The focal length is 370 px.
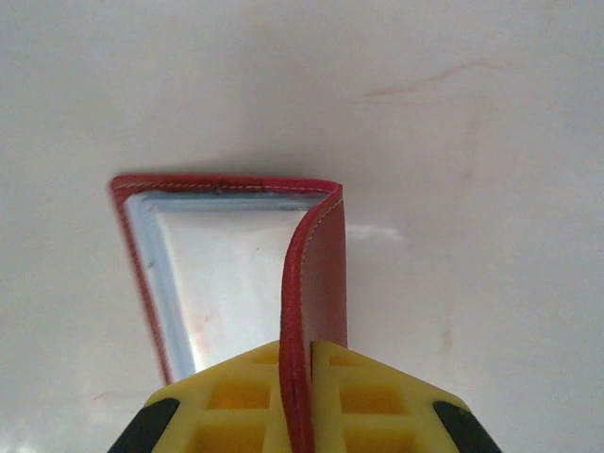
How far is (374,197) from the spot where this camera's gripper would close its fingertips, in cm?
6.4

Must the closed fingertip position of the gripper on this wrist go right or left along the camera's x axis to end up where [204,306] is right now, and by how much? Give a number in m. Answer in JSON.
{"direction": "left", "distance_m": 0.042}

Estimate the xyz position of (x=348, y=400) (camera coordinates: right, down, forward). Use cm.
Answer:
(0.9, 3.3, 7.0)

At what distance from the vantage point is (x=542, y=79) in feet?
0.38

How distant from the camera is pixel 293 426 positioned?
0.06 meters

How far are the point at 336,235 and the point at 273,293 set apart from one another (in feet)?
0.13

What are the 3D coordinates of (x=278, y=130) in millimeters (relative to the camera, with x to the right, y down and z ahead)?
(-7, -32, 124)

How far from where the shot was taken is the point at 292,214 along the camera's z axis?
0.14 metres

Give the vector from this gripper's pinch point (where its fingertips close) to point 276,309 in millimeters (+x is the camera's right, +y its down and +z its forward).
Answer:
(-11, 1, 63)

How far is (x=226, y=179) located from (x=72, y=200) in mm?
60

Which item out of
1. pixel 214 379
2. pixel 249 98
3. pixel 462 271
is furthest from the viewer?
pixel 462 271

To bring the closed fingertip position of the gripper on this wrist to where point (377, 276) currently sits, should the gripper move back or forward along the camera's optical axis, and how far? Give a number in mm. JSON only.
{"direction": "forward", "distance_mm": 55}

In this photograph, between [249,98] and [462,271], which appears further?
[462,271]

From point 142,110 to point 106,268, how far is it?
69 millimetres

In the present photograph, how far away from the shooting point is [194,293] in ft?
0.51

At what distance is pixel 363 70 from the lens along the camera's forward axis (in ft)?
0.38

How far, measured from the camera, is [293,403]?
6.1cm

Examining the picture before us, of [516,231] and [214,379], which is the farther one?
[516,231]

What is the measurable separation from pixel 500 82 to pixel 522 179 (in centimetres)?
3.5

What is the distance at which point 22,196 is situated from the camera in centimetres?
13.8

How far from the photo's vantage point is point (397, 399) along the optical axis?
0.216ft

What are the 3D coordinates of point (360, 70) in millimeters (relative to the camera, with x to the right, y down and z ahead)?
(19, -49, 115)

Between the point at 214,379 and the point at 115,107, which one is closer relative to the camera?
the point at 214,379

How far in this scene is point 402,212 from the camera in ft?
0.45

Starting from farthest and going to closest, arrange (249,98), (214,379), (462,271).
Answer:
(462,271) → (249,98) → (214,379)

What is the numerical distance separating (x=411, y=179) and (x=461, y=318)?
0.07 m

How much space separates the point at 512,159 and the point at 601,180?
0.03m
